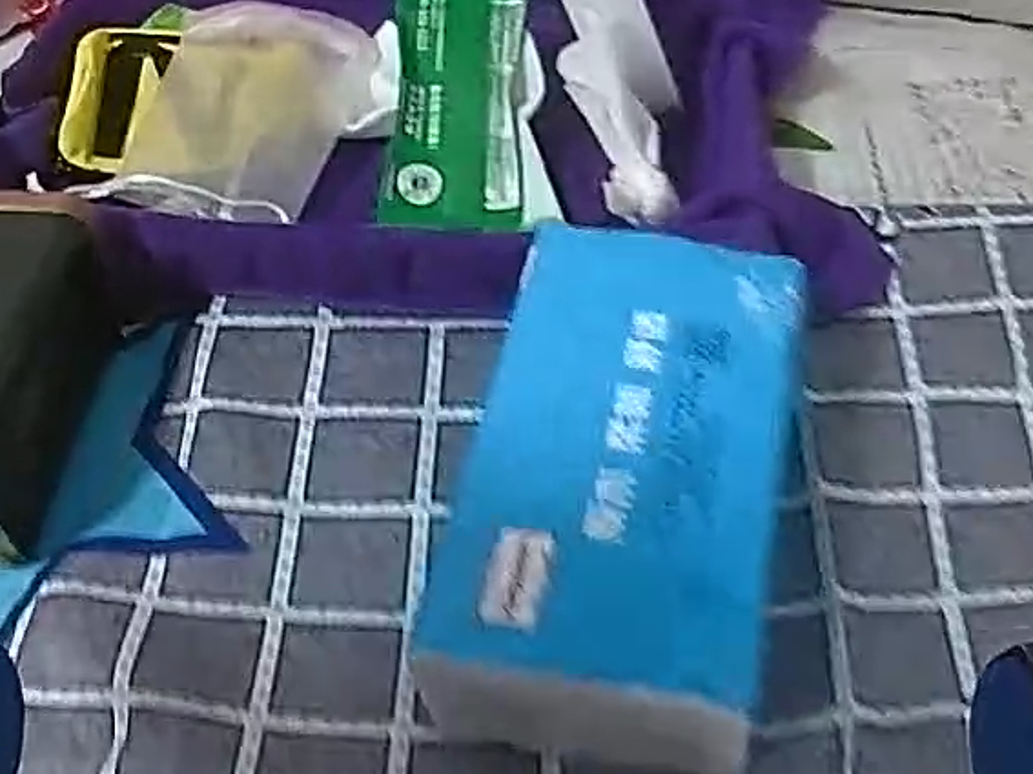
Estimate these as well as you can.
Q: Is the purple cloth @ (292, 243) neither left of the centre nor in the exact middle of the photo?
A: no
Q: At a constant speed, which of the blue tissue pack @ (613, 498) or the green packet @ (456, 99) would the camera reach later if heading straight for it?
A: the green packet
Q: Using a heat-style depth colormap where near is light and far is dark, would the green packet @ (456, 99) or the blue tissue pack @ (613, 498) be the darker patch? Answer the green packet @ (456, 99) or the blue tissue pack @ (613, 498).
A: the green packet
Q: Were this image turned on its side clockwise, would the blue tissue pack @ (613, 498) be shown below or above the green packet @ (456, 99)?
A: below
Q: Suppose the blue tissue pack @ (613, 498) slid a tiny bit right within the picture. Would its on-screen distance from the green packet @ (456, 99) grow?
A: yes
